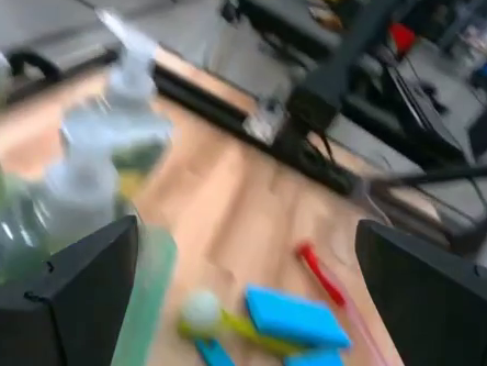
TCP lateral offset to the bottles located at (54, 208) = left: 0.11 meters
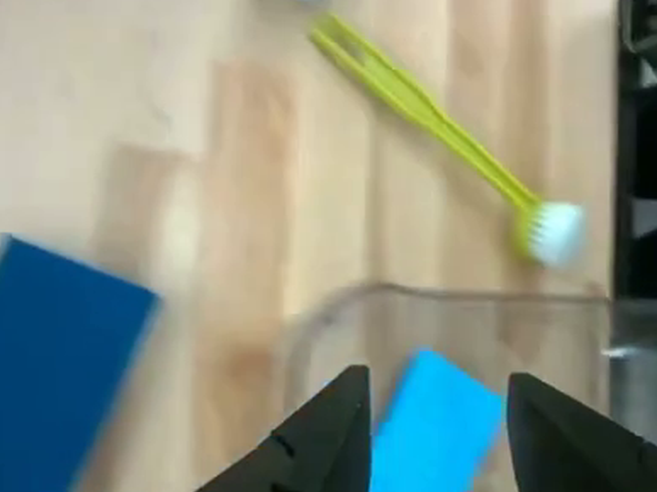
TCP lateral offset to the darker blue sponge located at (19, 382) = left: 0.17 meters
